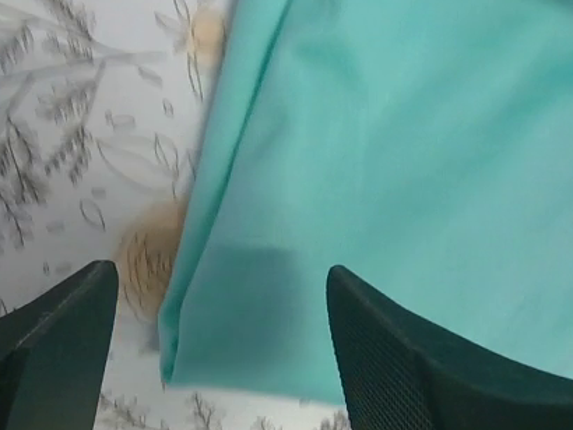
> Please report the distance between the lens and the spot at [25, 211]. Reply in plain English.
Measured from the camera, the spot at [25, 211] is 5.9 in away.
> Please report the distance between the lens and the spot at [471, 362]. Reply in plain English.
Measured from the camera, the spot at [471, 362] is 3.3 in away.
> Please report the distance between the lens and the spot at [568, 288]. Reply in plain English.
Measured from the camera, the spot at [568, 288] is 9.3 in away.
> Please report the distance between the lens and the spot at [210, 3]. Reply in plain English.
Measured from the camera, the spot at [210, 3] is 6.3 in away.
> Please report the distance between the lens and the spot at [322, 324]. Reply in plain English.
Measured from the camera, the spot at [322, 324] is 7.6 in away.
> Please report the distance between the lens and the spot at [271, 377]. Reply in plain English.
Measured from the camera, the spot at [271, 377] is 7.4 in away.
